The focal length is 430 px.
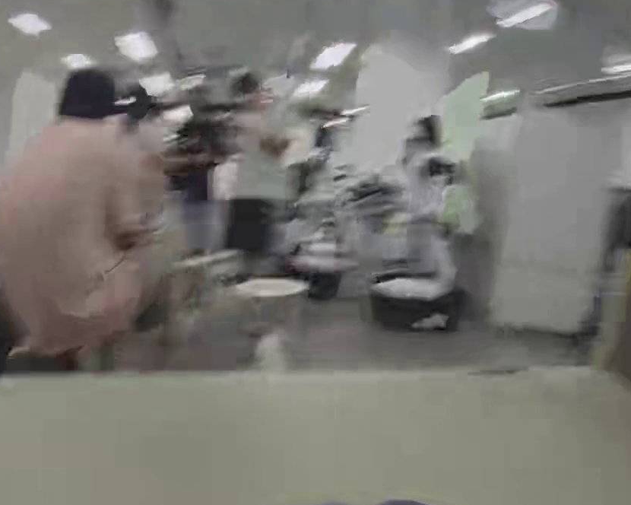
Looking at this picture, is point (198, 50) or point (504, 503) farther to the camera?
point (198, 50)

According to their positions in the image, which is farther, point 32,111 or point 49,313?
point 32,111

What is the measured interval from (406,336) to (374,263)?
4.177 ft

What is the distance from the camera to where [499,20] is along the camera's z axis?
633.4cm

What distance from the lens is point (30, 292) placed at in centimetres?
100.0

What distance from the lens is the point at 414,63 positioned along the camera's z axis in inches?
224.01

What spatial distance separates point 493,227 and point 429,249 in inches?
24.56

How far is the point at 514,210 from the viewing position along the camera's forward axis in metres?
3.10

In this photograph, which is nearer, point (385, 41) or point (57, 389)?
point (57, 389)

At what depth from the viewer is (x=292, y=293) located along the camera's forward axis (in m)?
1.95

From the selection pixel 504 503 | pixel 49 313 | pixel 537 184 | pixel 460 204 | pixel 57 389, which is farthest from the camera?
pixel 460 204

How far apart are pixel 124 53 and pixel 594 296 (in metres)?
6.99

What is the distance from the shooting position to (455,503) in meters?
0.52

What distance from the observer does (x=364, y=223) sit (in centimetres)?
409.3

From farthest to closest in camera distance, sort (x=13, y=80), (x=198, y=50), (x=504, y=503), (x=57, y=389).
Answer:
1. (x=198, y=50)
2. (x=13, y=80)
3. (x=57, y=389)
4. (x=504, y=503)

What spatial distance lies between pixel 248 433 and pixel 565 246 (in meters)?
3.25

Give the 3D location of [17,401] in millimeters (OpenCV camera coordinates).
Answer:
(-594, 261, 686)

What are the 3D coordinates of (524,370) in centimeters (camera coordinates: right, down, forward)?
(58.3, 29.6, 108.3)

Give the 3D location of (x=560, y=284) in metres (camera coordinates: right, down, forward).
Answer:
(1.969, 0.150, 3.170)

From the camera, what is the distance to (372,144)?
18.928 feet

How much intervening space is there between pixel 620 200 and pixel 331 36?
193.74 inches

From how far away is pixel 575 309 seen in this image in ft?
10.49

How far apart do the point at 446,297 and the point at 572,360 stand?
3.367 feet
